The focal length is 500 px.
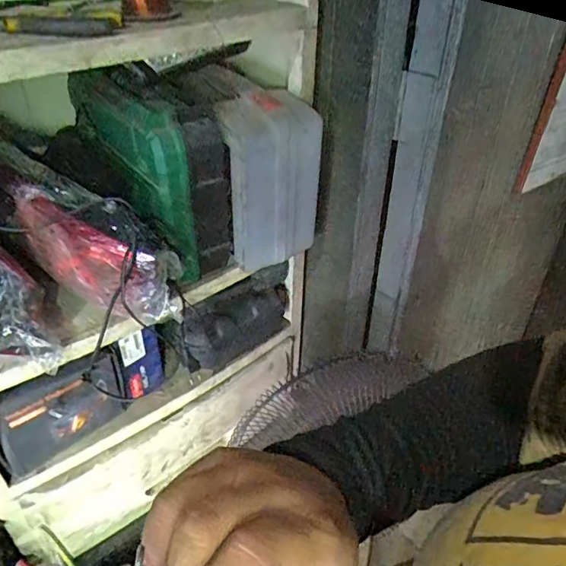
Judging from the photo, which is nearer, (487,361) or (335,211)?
(487,361)

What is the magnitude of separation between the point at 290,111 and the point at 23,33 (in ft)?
1.07

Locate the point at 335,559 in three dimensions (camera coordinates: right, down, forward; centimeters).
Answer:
(2.1, 11.1, 20.0)

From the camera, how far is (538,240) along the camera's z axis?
1194mm

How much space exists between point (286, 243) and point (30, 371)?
41.6 centimetres

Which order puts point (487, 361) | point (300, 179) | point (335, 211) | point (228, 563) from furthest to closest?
1. point (335, 211)
2. point (300, 179)
3. point (487, 361)
4. point (228, 563)

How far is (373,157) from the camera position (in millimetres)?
773

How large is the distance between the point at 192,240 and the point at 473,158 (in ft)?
1.63

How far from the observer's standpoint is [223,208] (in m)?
0.74

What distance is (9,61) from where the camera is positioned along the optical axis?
1.541 feet

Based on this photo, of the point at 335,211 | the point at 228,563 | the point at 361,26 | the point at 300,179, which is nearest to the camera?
the point at 228,563

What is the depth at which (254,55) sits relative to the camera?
0.79 m

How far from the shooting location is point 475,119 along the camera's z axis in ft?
2.71

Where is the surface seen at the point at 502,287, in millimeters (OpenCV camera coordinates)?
(542, 10, 1229)

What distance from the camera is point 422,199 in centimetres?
86.6

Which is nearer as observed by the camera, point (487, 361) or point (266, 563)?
point (266, 563)

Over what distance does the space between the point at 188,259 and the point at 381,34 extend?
0.40 meters

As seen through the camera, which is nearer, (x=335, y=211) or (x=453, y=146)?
(x=453, y=146)

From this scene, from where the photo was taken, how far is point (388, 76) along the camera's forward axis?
0.72m

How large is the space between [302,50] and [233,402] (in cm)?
63.3

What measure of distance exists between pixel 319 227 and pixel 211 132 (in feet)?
0.94

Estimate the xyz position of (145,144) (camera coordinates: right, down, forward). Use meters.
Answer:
(-0.178, -0.180, 0.644)

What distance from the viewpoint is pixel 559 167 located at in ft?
3.31
